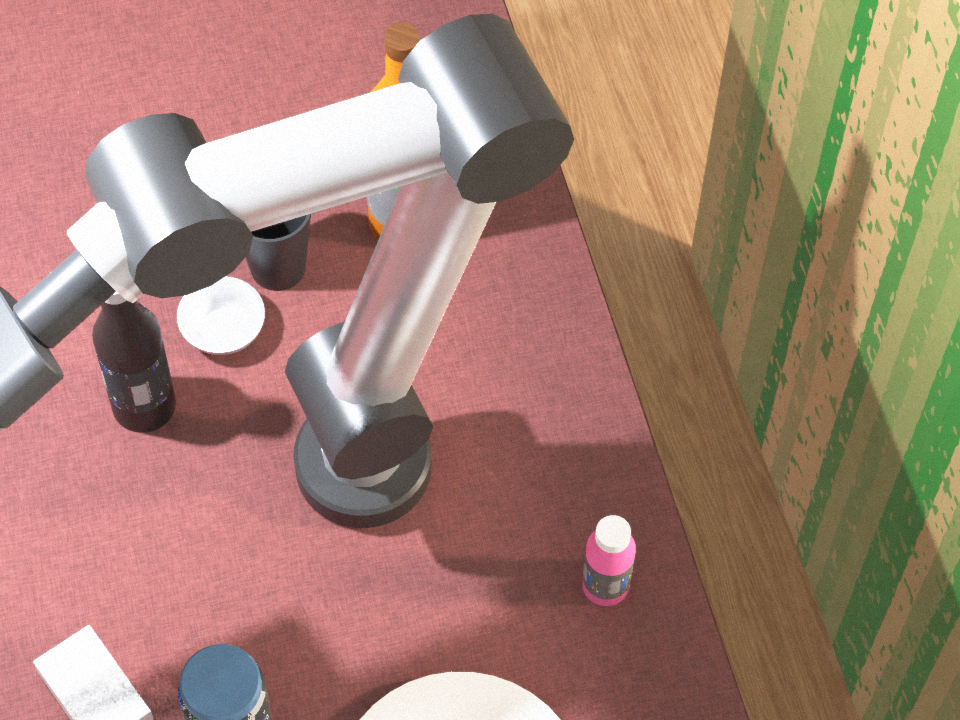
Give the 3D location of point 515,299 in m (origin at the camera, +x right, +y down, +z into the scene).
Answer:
(0.034, -0.058, 2.270)

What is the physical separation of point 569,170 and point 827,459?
0.725 meters

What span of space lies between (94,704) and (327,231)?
53.3 centimetres

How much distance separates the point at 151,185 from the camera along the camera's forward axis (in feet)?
5.749

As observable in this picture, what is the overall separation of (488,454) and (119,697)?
1.339ft

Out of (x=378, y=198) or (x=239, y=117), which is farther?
(x=239, y=117)

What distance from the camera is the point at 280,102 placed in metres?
2.376

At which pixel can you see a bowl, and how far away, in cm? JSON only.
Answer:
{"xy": [221, 316], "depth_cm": 225.3}

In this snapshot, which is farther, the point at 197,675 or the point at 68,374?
the point at 68,374

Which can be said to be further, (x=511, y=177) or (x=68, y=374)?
(x=68, y=374)

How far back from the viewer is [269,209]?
5.783ft

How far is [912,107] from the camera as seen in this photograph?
7.566 feet

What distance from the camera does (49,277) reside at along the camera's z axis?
5.870ft

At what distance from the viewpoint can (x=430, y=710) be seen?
2.060 metres

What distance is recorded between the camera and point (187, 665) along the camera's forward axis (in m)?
1.955

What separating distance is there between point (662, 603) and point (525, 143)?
56.5cm

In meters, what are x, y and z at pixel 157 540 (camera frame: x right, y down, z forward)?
(-0.293, 0.164, 2.145)

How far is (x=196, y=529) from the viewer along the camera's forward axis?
2151mm
